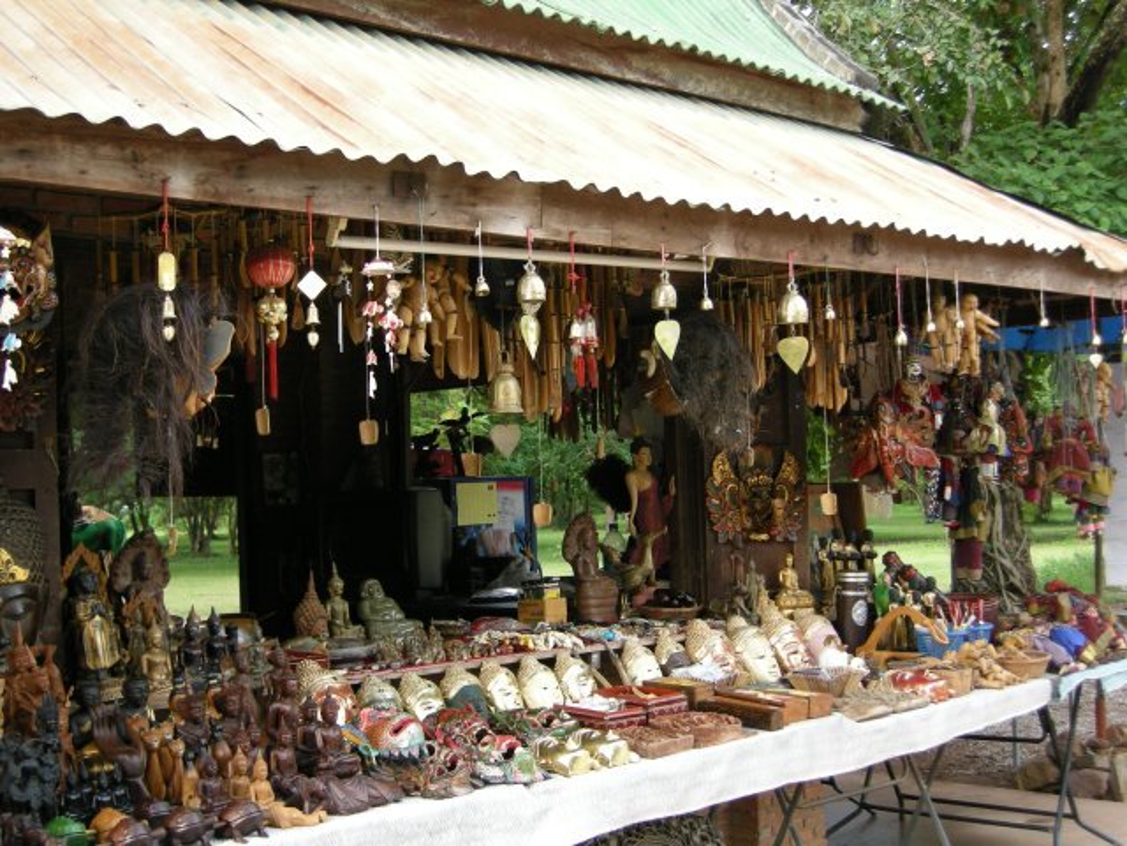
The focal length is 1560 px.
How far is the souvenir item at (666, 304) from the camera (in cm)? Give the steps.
Endpoints: (663, 249), (667, 360)
True size ≈ 27.4 cm
Size in the image = sqrt((667 - 663)^2 + (360 - 249)^2) = 111 px
Depth = focal length * true size / size in the image = 1560 * 27.4 / 111 = 385.1 cm
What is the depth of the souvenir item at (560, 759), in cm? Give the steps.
Endpoints: (534, 756), (593, 757)
True size ≈ 14.2 cm
Size in the image = sqrt((593 - 534)^2 + (757 - 756)^2) = 59 px
Depth = focal length * true size / size in the image = 1560 * 14.2 / 59 = 375.5 cm
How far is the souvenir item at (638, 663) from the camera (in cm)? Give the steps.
Endpoints: (628, 637), (647, 682)
True size ≈ 15.1 cm
Size in the image = sqrt((647 - 628)^2 + (682 - 637)^2) = 49 px
Depth = focal length * true size / size in the image = 1560 * 15.1 / 49 = 480.7 cm
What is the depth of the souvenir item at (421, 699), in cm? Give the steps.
Endpoints: (406, 672), (431, 715)
True size ≈ 13.5 cm
Size in the image = sqrt((431 - 406)^2 + (715 - 672)^2) = 50 px
Depth = focal length * true size / size in the image = 1560 * 13.5 / 50 = 421.2 cm
